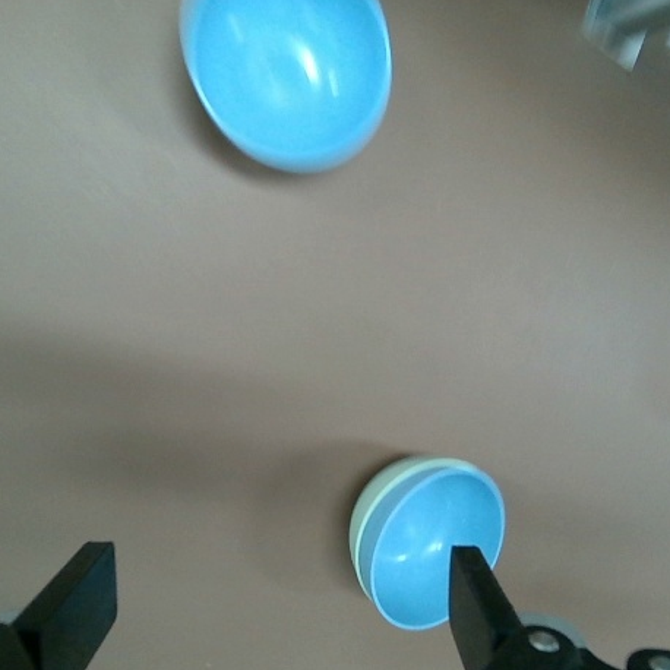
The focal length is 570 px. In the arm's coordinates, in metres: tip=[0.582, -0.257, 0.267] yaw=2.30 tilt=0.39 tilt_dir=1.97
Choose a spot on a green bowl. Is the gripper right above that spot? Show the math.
Green bowl: at (360, 521)
Spot straight below the gripper: (171, 356)
Gap right in the picture ≈ 0.134 m
Gap up in the picture ≈ -0.143 m
Picture right, in the arm's axes = (cos(yaw), sin(yaw)) = (cos(2.30), sin(2.30)) = (-0.666, 0.746)
Picture up, in the arm's axes = (-sin(yaw), cos(yaw)) = (-0.746, -0.666)
Move = gap right × picture right + gap up × picture up = 0.134 × (-0.666, 0.746) + (-0.143) × (-0.746, -0.666) = (0.017, 0.195) m
New position = tip + move = (0.582, -0.257) + (0.017, 0.195) = (0.599, -0.062) m
Length of the move = √(0.017² + 0.195²) = 0.196 m
Lined up (within 0.02 m)? 0.196 ≥ 0.02, so no
